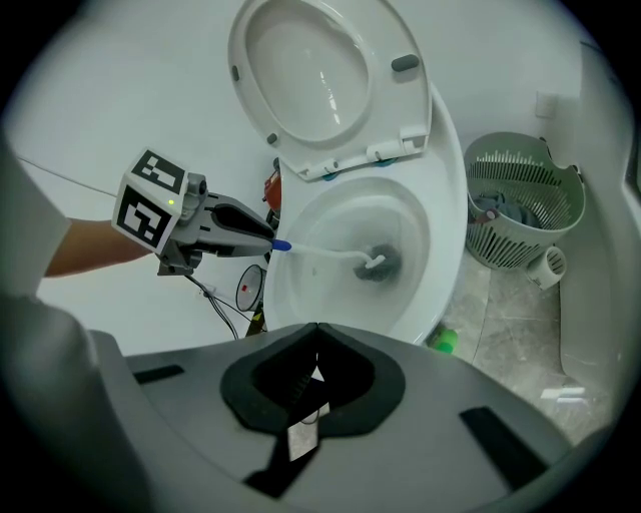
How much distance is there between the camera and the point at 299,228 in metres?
0.405

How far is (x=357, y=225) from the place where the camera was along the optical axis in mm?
413

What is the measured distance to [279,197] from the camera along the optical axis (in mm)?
602

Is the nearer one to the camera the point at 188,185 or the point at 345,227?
the point at 188,185

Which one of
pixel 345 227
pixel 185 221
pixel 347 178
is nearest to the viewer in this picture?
pixel 185 221

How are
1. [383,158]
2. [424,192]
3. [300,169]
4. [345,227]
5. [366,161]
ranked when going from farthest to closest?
[345,227], [300,169], [366,161], [383,158], [424,192]

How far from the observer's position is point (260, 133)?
314 mm

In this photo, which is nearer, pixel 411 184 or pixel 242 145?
pixel 411 184

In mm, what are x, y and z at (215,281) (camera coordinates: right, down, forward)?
(-543, 150, 691)

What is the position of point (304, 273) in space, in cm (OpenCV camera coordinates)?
(-4.1, 5.6, 40.0)

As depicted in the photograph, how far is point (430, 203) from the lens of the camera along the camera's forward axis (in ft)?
0.612

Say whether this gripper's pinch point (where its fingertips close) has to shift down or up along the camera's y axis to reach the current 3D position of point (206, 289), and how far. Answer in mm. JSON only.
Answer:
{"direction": "down", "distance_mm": 136}

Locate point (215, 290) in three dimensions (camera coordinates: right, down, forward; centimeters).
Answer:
(-54.7, 19.9, 69.0)

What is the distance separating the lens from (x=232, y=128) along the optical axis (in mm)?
634

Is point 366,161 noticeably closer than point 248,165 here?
Yes

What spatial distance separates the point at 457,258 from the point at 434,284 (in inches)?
1.66

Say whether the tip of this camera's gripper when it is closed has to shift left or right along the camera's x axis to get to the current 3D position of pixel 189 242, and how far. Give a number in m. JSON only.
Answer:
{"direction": "left", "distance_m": 0.128}

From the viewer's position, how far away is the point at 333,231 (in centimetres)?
43.2

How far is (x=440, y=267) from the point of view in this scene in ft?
0.498

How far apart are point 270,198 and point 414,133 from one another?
0.583m

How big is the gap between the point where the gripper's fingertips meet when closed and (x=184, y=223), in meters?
0.164

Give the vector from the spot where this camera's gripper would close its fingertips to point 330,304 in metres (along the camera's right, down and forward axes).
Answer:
(0.031, 0.074, 0.252)

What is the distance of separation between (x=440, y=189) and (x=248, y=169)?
900 mm

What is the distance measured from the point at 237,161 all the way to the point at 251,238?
2.592 ft

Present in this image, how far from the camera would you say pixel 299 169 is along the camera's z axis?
1.219 ft

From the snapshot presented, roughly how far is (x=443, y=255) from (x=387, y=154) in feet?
0.661

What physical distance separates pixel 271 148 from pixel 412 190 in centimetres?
35.3
